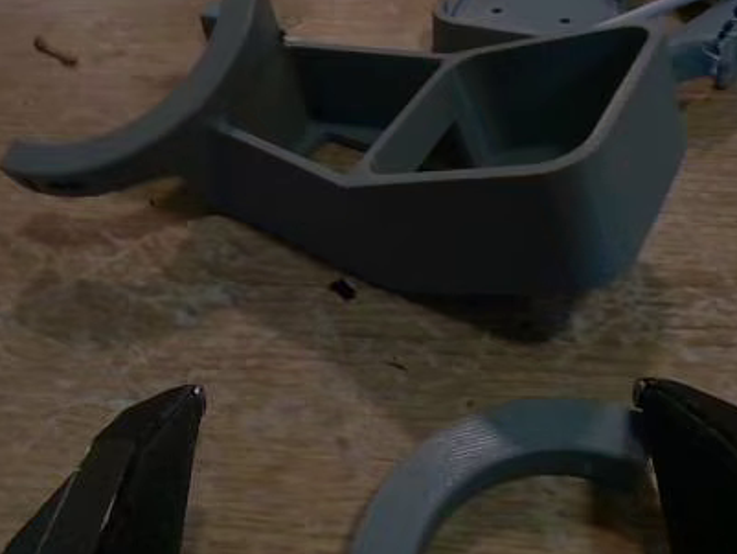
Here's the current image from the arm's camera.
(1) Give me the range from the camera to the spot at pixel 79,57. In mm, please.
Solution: The camera is 212 mm from the spot at pixel 79,57.
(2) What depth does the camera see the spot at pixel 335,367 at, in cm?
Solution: It's about 13 cm away.
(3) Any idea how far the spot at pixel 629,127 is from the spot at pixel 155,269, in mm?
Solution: Just about 92 mm.
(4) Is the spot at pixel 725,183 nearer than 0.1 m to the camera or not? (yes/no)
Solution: No
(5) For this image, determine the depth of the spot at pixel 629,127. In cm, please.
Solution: About 10 cm.
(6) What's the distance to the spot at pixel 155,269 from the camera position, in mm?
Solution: 148 mm from the camera.
